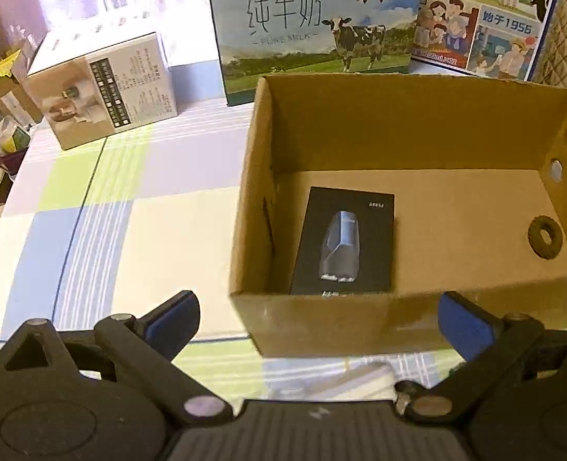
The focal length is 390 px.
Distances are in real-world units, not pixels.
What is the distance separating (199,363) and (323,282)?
0.130 metres

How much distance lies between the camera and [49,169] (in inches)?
18.35

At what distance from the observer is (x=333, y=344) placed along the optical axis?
27.8 cm

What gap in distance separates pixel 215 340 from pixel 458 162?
1.055 feet

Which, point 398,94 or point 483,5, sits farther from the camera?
point 483,5

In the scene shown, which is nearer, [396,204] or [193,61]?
[396,204]

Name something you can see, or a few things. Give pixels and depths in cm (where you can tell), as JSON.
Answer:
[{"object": "black product box", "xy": [345, 243], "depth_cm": 32.0}, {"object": "white appliance box", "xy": [106, 89], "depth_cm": 43.4}, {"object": "dark ring", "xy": [545, 237]}, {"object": "open cardboard box", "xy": [434, 114], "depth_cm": 35.1}]

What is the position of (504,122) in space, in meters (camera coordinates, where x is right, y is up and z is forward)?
(0.233, 0.112, 0.350)

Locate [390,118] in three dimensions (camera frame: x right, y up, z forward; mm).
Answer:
(104, 110, 359)

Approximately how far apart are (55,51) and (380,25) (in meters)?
0.433

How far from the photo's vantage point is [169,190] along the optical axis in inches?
16.98

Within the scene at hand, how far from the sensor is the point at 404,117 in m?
0.357

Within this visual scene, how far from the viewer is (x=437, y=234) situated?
37.0 cm

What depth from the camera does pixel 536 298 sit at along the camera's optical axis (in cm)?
21.3

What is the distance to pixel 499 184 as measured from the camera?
398mm

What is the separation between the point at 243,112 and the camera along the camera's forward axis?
501mm

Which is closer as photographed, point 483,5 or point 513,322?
point 513,322

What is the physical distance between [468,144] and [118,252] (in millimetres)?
394
